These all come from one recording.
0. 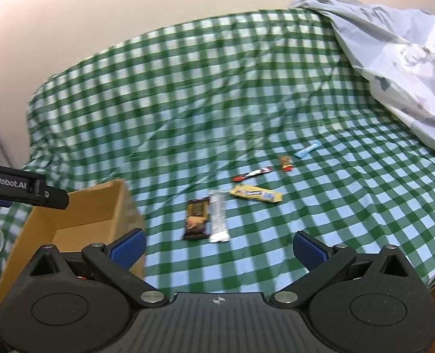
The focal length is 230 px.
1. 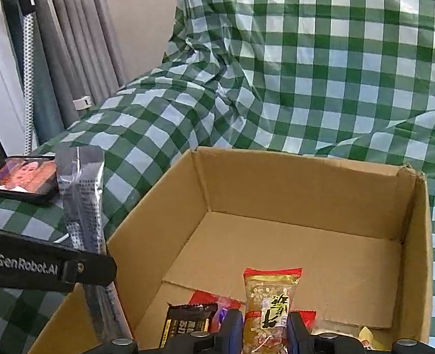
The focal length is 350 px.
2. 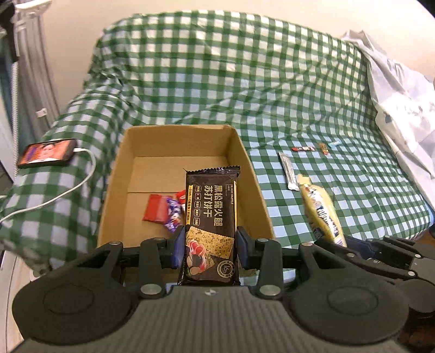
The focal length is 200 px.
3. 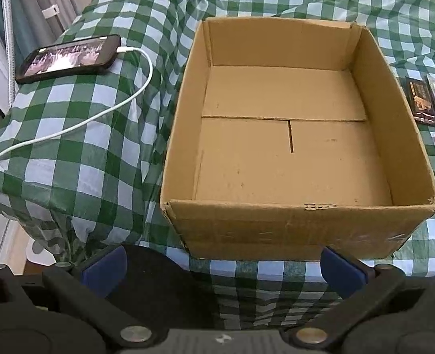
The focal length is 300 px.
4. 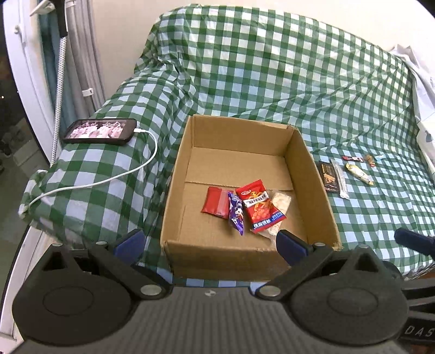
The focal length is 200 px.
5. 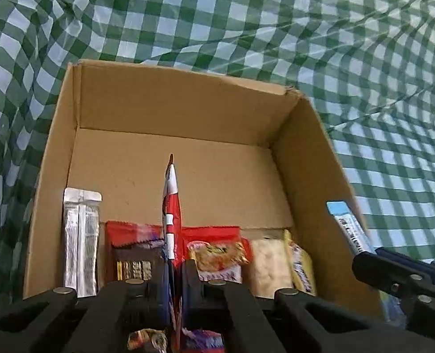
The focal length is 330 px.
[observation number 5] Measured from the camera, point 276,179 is 42.5cm away.
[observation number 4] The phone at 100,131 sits 35.0cm from the camera.
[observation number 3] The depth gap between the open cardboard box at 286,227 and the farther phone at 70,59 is 7.0cm.
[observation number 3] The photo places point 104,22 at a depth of 41.7cm.
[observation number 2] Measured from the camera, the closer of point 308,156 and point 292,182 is point 292,182.
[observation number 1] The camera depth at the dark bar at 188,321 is 31.4cm.
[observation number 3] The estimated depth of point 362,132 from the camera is 41.1cm.
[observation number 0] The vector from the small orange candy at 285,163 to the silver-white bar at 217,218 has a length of 24.8cm.
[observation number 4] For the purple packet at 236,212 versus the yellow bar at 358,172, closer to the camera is the purple packet.
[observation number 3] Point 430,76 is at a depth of 48.9cm.
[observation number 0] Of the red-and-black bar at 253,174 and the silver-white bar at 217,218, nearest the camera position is the silver-white bar.
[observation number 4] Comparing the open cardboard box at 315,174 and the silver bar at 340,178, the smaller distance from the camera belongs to the open cardboard box.
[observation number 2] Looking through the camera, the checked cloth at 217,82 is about 68.5cm away.
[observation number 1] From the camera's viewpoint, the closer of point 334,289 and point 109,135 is point 334,289.
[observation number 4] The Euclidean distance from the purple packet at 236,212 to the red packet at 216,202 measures 6.0cm.
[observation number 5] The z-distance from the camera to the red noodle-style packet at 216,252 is 31.0cm.
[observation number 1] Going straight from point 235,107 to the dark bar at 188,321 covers 42.5cm.
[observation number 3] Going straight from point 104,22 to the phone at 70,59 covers 11.4cm.
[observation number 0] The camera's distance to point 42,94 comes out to 61.1cm.
